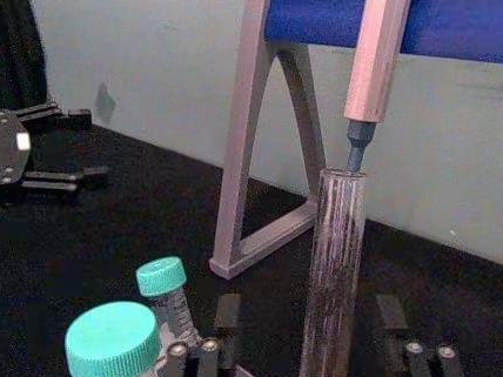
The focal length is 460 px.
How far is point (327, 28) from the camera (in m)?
0.33
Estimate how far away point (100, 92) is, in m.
0.81
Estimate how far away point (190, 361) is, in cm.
13.3
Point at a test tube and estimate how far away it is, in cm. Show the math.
Position in the image: (339, 235)
Edges: (309, 286), (355, 291)
Size in pixels = sqrt((355 - 309)^2 + (291 - 286)^2) = 46 px
Actual size ≈ 1.6 cm
Depth = focal length * actual size / size in pixels = 460 * 1.6 / 46 = 16.0 cm
